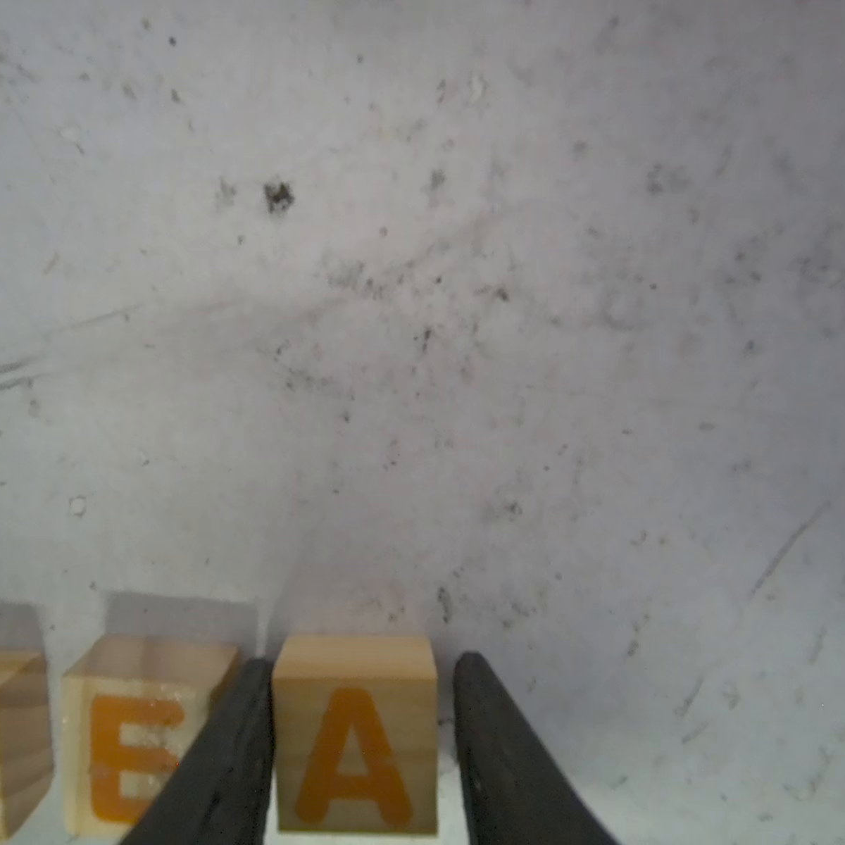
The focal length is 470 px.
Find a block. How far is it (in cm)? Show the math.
Position in the image: (355, 688)
Opposite edges: (275, 735), (436, 735)
Size in pixels = 436 - 275 = 161 px
True size ~ 3.0 cm
Depth = focal length * true size / size in pixels = 470 * 3.0 / 161 = 8.8 cm
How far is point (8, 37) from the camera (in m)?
0.094
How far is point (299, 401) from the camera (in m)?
0.097
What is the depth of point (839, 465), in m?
0.093
